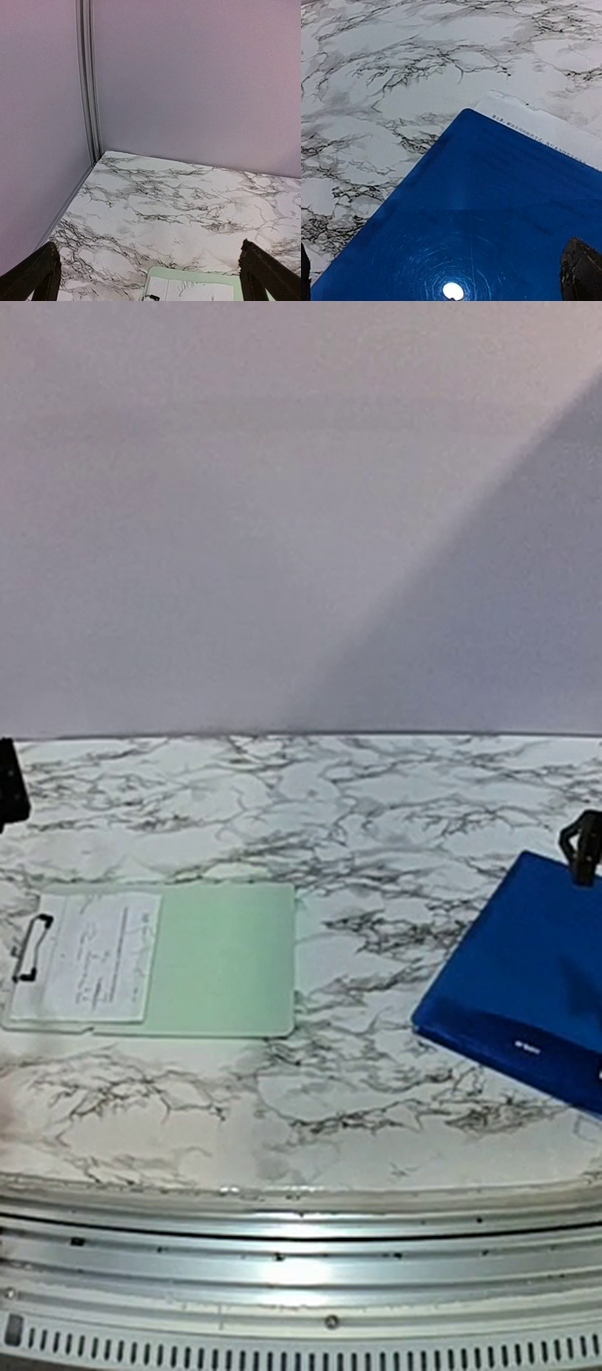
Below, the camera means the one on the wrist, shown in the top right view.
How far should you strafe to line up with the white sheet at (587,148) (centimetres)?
Right: 14.1 cm
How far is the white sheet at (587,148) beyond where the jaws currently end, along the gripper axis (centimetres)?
~14.2 cm
